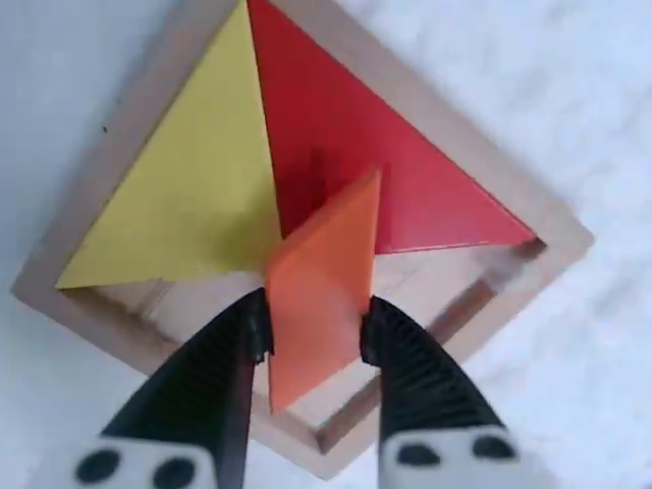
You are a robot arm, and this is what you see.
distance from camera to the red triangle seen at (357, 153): 4.6 inches
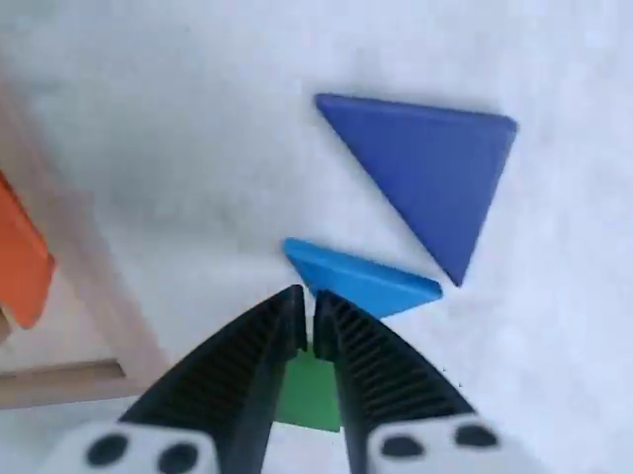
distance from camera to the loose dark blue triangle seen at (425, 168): 4.2 inches
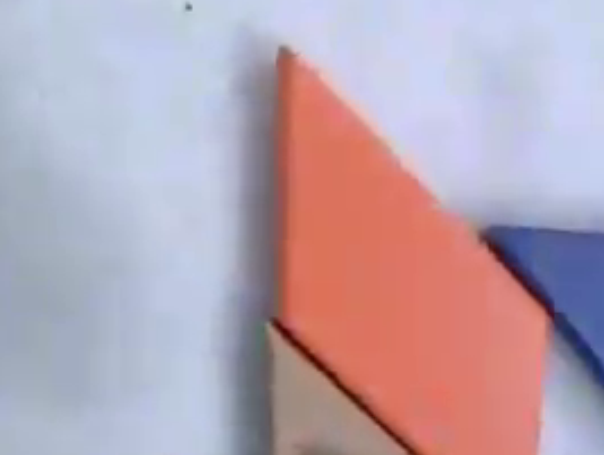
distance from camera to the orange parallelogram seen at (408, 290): 5.2 inches
